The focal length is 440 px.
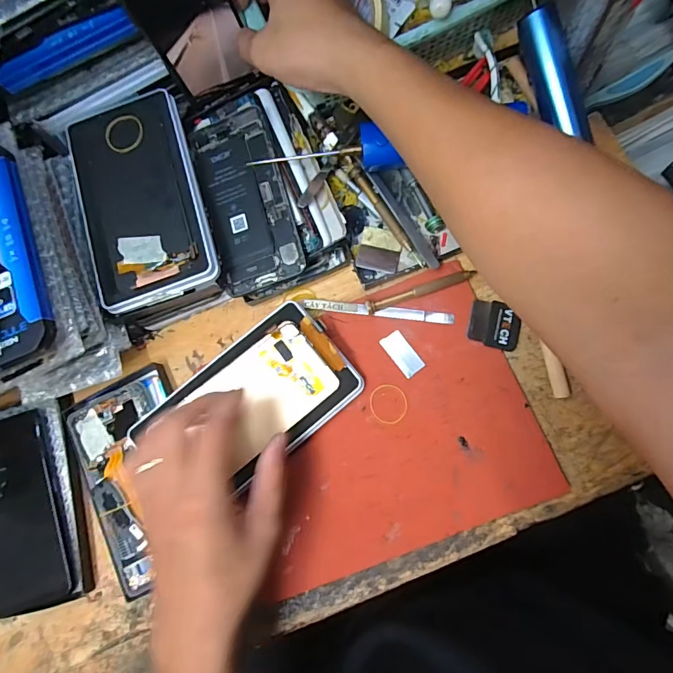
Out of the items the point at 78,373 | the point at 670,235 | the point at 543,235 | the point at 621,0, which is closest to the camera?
the point at 670,235

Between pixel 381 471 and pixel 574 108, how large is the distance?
321mm

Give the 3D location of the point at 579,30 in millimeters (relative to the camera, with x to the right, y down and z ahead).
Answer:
(176, -222, 316)

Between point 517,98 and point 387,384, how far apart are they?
0.906 ft

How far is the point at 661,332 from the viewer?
0.19m

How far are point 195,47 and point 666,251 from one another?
0.37 m

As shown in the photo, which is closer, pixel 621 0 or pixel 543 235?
pixel 543 235

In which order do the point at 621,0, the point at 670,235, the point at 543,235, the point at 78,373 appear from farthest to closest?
the point at 78,373, the point at 621,0, the point at 543,235, the point at 670,235

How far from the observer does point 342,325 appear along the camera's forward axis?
0.38 m

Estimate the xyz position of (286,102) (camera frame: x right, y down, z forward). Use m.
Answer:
(-0.046, -0.213, 0.396)

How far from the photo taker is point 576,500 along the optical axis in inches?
13.17

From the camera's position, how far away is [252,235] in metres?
0.38

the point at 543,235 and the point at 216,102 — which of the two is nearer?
the point at 543,235

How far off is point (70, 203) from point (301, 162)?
0.668ft

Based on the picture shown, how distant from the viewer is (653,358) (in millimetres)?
193

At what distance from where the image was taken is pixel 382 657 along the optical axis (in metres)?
0.35

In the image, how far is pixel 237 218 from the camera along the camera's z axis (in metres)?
0.38

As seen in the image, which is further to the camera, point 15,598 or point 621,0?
point 15,598

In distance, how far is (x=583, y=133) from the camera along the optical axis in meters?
0.34

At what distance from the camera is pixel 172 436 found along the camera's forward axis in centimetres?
29.0

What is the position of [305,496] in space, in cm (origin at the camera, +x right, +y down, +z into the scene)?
(-2.6, 13.2, 35.9)

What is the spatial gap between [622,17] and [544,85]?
58 mm

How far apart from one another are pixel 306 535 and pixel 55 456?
23.4cm
